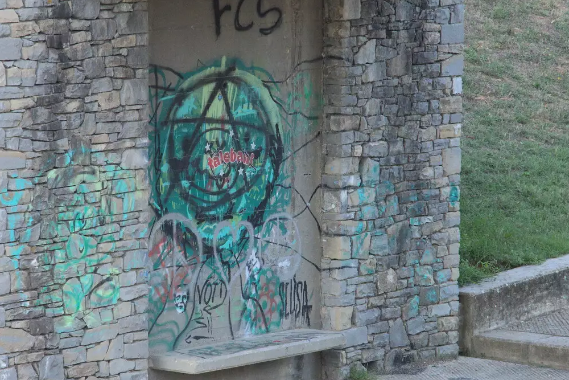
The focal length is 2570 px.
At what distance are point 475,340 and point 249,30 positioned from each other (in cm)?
436

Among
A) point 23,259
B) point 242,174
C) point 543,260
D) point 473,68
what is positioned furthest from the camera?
point 473,68

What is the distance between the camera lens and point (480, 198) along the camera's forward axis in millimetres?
26489

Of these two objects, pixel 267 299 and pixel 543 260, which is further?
pixel 543 260

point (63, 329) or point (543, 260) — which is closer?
point (63, 329)

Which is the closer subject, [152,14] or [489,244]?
[152,14]

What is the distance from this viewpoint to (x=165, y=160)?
58.5 feet

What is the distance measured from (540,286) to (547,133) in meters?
7.23

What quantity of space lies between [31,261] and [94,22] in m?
1.59

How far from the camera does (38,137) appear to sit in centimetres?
1576

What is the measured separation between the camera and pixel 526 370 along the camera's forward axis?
21013 millimetres

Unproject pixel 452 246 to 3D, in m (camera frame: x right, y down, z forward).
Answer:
(1.40, 0.48, 21.55)

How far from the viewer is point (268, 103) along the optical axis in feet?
63.0

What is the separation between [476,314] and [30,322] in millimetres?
6936

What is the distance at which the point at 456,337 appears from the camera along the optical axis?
2177cm

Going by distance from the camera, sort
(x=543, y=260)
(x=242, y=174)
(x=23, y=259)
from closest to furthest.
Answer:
1. (x=23, y=259)
2. (x=242, y=174)
3. (x=543, y=260)

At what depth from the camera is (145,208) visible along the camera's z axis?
56.3ft

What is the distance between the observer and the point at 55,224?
16.1 meters

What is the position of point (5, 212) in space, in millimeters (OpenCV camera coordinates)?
(-1679, 137, 15474)

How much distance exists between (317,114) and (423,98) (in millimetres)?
1229

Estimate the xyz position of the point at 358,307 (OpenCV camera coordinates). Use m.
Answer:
(0.58, 0.93, 20.23)

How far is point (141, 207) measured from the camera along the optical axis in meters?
17.1

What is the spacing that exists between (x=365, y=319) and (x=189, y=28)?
3.45 metres
